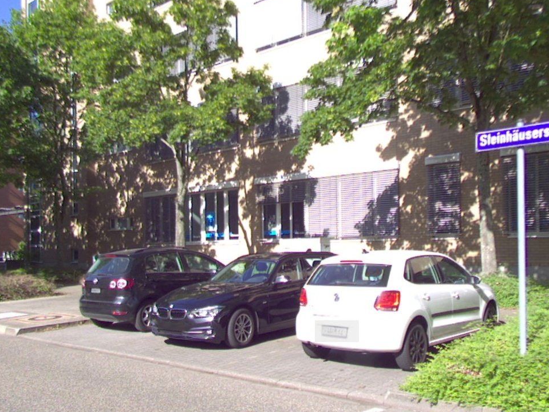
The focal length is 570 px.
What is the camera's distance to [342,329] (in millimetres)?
7153

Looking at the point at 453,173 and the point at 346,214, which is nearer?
the point at 453,173

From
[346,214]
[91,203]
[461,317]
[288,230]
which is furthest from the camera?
[91,203]

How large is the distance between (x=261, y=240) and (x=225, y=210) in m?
2.50

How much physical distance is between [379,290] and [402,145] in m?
13.5

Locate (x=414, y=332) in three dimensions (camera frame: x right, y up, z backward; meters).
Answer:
(1.67, -1.47, -6.80)

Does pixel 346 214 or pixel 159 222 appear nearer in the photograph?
pixel 346 214

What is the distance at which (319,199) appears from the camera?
71.3 feet

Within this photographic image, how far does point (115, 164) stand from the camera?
3039 cm

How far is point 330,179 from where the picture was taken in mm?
21524

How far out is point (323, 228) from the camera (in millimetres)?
21379

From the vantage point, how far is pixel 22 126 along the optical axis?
970 inches

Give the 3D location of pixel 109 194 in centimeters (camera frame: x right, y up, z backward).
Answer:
(-896, 58, -3069)

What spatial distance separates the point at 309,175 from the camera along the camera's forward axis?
71.4 ft

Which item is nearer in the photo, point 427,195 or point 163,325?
point 163,325

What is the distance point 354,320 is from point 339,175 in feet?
47.1

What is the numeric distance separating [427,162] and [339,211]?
3707 millimetres

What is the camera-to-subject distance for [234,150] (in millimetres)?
24679

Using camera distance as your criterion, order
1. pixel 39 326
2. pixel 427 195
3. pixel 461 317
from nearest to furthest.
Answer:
1. pixel 461 317
2. pixel 39 326
3. pixel 427 195

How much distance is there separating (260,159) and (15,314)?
12.3m

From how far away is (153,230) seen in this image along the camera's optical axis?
28.7m

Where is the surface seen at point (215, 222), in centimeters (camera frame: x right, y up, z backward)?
(-264, -70, -2546)

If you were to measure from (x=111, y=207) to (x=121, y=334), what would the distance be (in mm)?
20680
